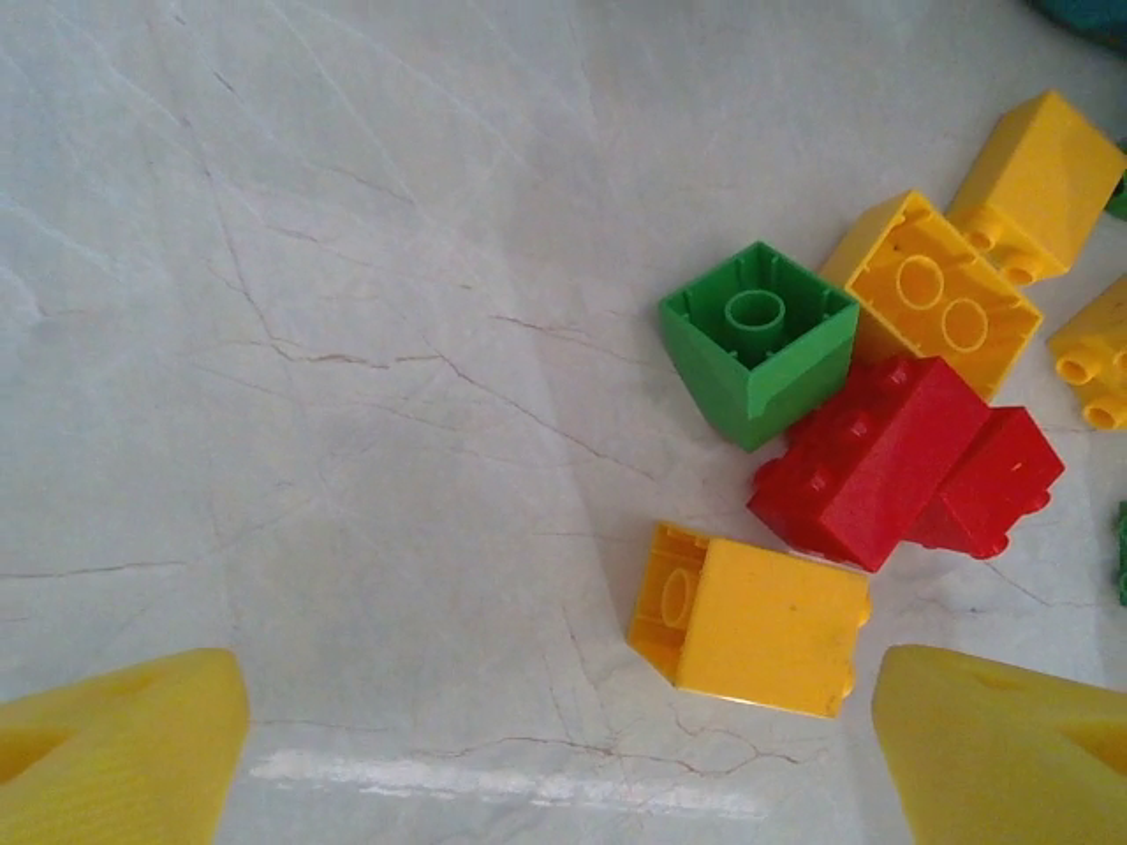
The scene depth at the yellow lego at pixel (x=745, y=624) is six inches.
Taking its longest dimension, the yellow lego at pixel (x=745, y=624) measures about two inches.
Of the yellow brick at pixel (x=1039, y=185) and the green lego at pixel (x=758, y=333), the more remote from the camera is the yellow brick.
